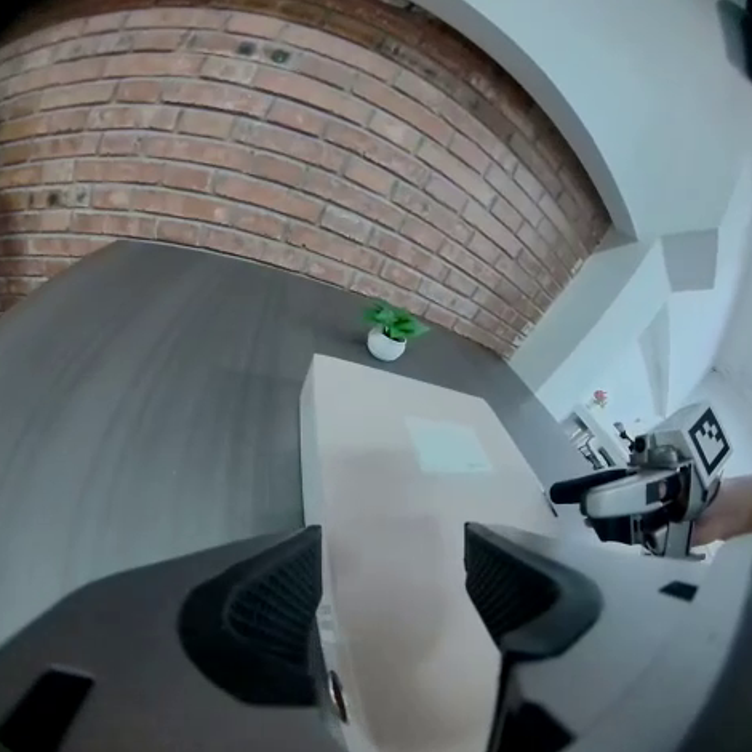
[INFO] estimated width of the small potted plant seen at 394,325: 79 millimetres
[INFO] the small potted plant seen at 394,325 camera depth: 349 millimetres
